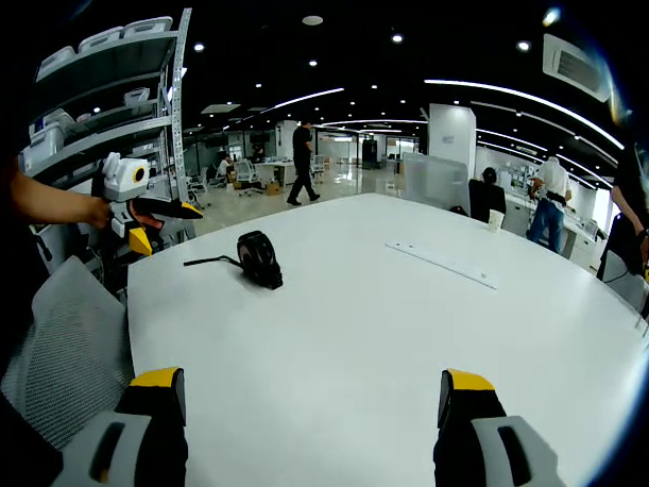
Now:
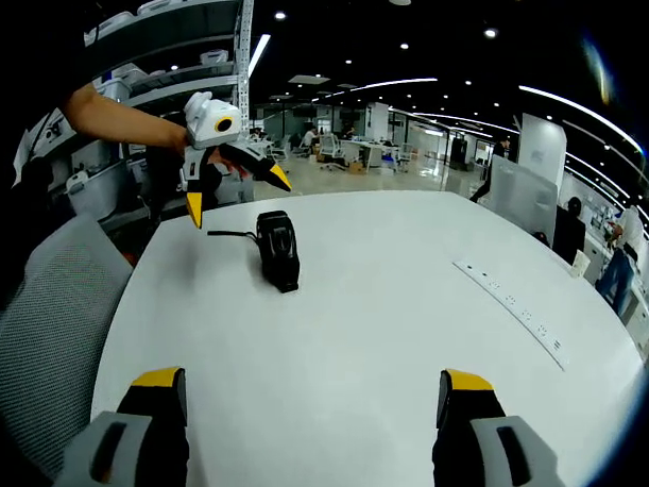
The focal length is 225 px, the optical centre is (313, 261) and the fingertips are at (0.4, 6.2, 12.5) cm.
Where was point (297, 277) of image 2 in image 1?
[281, 276]
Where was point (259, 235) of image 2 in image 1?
[245, 252]
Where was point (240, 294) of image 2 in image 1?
[240, 299]
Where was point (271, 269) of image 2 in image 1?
[261, 274]
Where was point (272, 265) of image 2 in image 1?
[261, 271]
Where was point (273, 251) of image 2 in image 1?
[261, 260]
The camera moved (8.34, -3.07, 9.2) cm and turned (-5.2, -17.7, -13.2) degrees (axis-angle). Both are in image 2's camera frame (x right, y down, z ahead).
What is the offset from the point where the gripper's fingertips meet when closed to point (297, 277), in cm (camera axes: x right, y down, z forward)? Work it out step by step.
Match in image 1: (281, 276)
Lens distortion: small
Corrected for the turn = (281, 276) rotated by (5.2, 17.7, 13.2) degrees = (350, 256)
Shift in x = 350 − 297 = 53 px
Pixels from centre = 350 − 313 = 37 px
Depth = (focal length × move right − pixels from centre × move ahead) ÷ shift = (225 × 8.34 − 37 × 9.2) ÷ 53 = (1876.5 − 340.4) ÷ 53 = 1536.1 ÷ 53 = 29.0 cm
Right of the camera = (x − centre x) × depth ÷ focal length = (297 − 313) × 29.0 ÷ 225 = -2.1 cm
Down from the camera = (y − centre y) × depth ÷ focal length = (277 − 261) × 29.0 ÷ 225 = 2.1 cm
From the fingertips = (right, down, depth) − fingertips = (-2.1, 2.1, 29.0) − (0.4, 6.2, 12.5) = (-2.5, -4.1, 16.5) cm
Between the fingers? no
